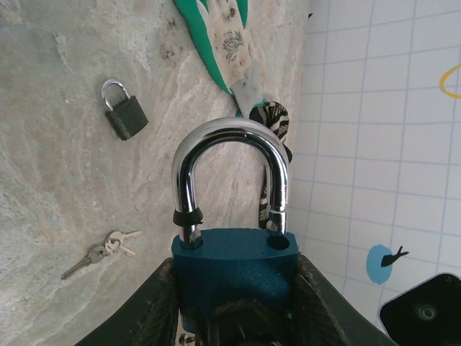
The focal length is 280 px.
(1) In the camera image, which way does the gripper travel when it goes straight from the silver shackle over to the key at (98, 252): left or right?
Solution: left
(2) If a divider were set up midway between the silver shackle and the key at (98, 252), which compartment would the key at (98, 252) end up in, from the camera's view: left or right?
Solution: left
